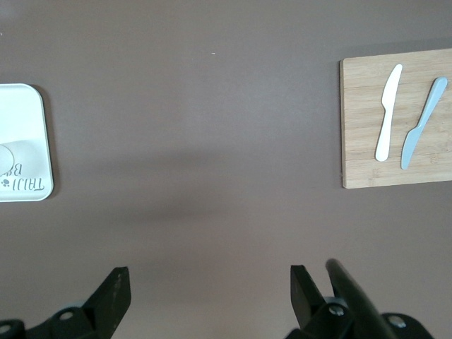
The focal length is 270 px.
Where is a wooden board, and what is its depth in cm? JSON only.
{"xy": [364, 74], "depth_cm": 48.6}
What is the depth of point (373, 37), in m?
0.488
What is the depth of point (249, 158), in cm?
52.3
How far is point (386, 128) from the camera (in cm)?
49.8
